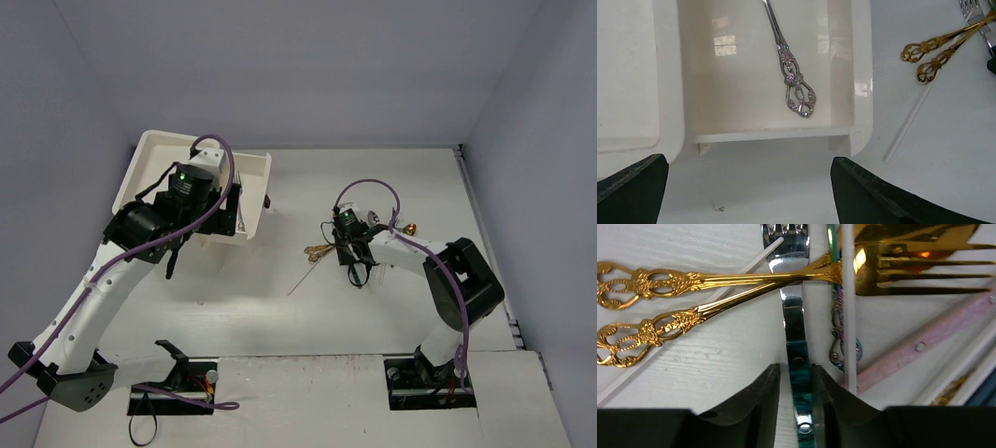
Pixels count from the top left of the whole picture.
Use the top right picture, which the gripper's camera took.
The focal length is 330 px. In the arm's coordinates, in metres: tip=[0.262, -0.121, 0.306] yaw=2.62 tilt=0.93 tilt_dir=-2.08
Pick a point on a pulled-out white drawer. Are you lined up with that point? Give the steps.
Pulled-out white drawer: at (856, 45)
Spot straight below the gripper: (761, 147)
Error right in the picture ≈ 0.070 m
Error up in the picture ≈ 0.075 m
Picture right, in the arm's axes = (cos(yaw), sin(yaw)) = (cos(2.62), sin(2.62)) = (-0.867, 0.498)
Picture up, in the arm's axes = (-sin(yaw), cos(yaw)) = (-0.498, -0.867)
Move = error right * picture right + error up * picture up = 0.070 * (-0.867, 0.498) + 0.075 * (-0.498, -0.867) = (-0.098, -0.030) m
Target = tip + move = (0.262, -0.121) + (-0.098, -0.030) = (0.164, -0.151) m
Length of the move = sqrt((-0.098)^2 + (-0.030)^2) = 0.102 m
Lined up (within 0.02 m)? 0.102 >= 0.02, so no
